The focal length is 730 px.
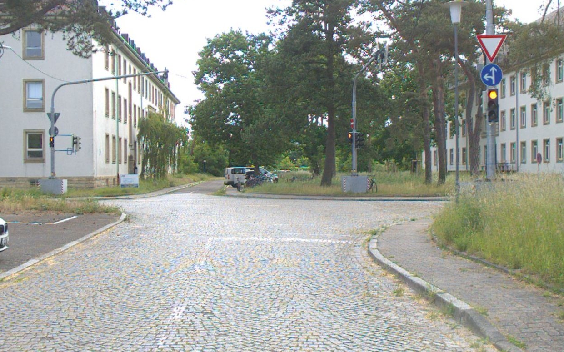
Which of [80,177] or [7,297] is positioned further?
[80,177]

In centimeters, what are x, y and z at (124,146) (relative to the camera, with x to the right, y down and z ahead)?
(-1423, -250, 6614)

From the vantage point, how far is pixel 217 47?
6237cm

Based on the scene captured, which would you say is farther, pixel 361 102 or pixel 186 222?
pixel 361 102

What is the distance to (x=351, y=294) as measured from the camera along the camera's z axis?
910 cm

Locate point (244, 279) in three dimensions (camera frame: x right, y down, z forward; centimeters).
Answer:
(-52, 138, 1029)

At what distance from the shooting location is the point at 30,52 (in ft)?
189

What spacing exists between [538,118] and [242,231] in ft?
202

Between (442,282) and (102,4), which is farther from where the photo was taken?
(102,4)

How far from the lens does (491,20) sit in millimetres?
39694

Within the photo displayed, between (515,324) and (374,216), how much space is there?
55.5 feet

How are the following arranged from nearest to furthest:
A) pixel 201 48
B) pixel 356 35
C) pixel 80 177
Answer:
pixel 356 35 < pixel 80 177 < pixel 201 48

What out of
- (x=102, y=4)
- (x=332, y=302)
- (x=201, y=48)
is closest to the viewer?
(x=332, y=302)

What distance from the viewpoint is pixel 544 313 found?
755 centimetres

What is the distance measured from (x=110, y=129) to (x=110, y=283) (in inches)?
1988

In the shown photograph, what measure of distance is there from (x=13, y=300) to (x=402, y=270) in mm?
5451

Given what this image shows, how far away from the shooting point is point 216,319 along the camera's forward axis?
7.61m

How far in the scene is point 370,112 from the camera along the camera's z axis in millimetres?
44576

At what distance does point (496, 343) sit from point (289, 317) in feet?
6.91

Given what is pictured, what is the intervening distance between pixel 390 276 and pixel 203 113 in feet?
170

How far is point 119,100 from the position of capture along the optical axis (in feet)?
210

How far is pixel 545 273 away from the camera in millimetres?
9233

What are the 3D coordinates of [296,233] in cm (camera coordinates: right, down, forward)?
(35, 133, 1776)
